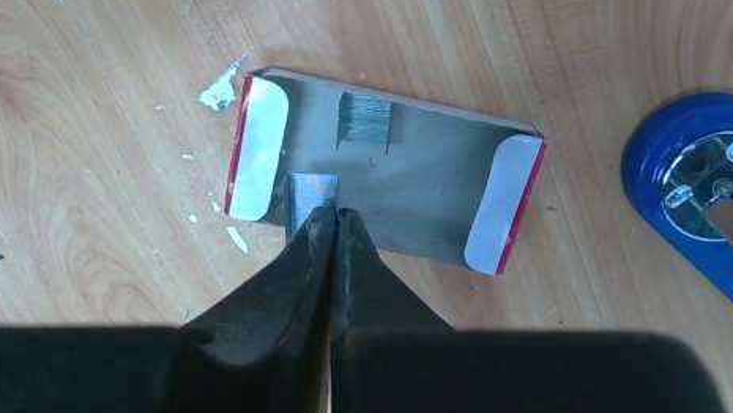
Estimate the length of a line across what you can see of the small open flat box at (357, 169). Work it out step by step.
Actual span ≈ 7.2 cm
Edges: (234, 141), (523, 207)
Span in the image = sqrt((523 - 234)^2 + (207 - 141)^2) = 296 px
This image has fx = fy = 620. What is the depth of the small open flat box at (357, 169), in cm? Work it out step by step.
Distance from the camera = focal length * actual span / span in the image = 620 * 7.2 / 296 = 15.1 cm
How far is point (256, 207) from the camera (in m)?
0.154
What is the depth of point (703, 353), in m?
0.171
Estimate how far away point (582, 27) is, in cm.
14.3
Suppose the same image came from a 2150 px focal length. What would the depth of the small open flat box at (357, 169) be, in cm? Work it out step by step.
Distance from the camera = focal length * actual span / span in the image = 2150 * 7.2 / 296 = 52.3 cm
